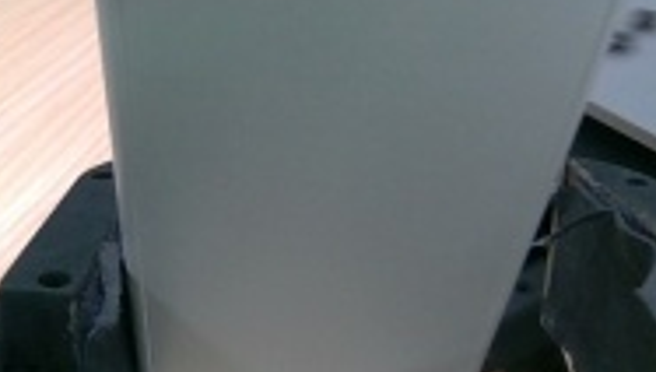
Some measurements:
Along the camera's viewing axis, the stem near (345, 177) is 7.3 cm out.
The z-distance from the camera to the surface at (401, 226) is 7.8 cm.
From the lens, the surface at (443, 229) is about 7.9 cm away.
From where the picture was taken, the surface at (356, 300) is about 8.4 cm away.
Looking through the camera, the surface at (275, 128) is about 6.9 cm away.
